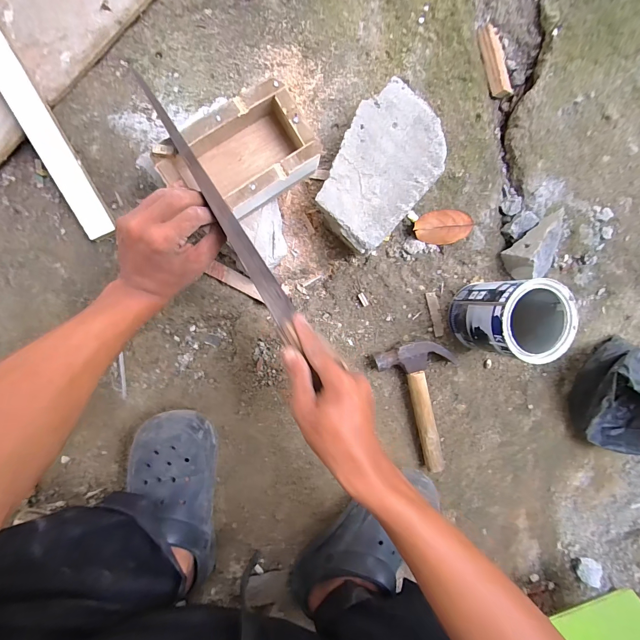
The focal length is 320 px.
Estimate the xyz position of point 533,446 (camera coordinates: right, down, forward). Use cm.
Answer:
(38.5, 22.8, 58.1)

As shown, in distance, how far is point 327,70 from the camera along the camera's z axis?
18.87 inches

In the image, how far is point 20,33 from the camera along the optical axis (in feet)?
1.362

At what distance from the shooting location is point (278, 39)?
469mm

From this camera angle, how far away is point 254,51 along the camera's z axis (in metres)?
0.468

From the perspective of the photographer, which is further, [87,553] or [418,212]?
[418,212]

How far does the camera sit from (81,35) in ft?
1.397

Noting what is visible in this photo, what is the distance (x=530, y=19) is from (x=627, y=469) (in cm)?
83.3

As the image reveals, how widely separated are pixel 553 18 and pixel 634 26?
139mm

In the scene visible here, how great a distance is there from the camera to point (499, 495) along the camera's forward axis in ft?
1.887

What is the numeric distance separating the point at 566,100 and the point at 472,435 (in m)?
0.590

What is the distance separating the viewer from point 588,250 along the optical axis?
56.7cm

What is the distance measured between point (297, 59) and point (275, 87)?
177 mm

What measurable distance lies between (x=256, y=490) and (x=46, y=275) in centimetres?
44.2

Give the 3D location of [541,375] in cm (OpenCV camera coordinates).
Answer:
(39.1, 9.9, 57.0)

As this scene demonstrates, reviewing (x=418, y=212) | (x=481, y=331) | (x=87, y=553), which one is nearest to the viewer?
(x=87, y=553)

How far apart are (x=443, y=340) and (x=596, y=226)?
1.111ft

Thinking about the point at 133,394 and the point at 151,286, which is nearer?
the point at 151,286

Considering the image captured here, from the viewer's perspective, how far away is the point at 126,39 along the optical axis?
1.466 ft

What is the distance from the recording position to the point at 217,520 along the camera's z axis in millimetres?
500

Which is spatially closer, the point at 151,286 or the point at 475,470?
the point at 151,286

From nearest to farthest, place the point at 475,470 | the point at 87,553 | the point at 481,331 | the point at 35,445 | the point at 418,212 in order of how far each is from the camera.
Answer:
1. the point at 35,445
2. the point at 87,553
3. the point at 481,331
4. the point at 418,212
5. the point at 475,470

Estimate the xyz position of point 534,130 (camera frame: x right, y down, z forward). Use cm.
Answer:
(35.8, -31.6, 53.8)
